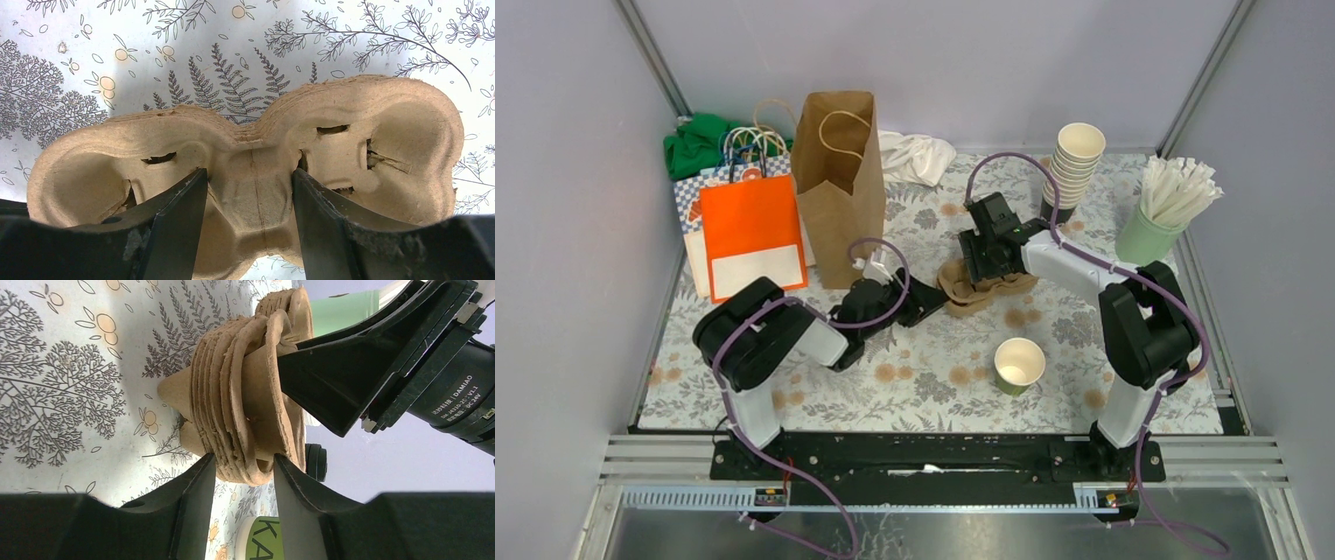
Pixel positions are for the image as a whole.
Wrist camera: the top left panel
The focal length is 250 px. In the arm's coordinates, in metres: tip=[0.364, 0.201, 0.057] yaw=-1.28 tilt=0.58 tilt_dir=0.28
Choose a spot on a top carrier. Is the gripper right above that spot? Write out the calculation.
Top carrier: at (257, 140)
Where the gripper would land: (248, 173)
Gap right in the picture ≈ 0.005 m
Gap up in the picture ≈ 0.026 m
Picture right, in the arm's axes = (cos(yaw), sin(yaw)) = (cos(-1.28), sin(-1.28)) = (0.287, -0.958)
Picture up, in the arm's axes = (-sin(yaw), cos(yaw)) = (0.958, 0.287)
Move = gap right · picture right + gap up · picture up = 0.005 · (0.287, -0.958) + 0.026 · (0.958, 0.287) = (0.026, 0.003) m
Target = tip + move = (0.364, 0.201) + (0.026, 0.003) = (0.390, 0.204) m
Length of the move = √(0.026² + 0.003²) = 0.026 m
Lined up (within 0.02 m)? 0.026 ≥ 0.02, so no
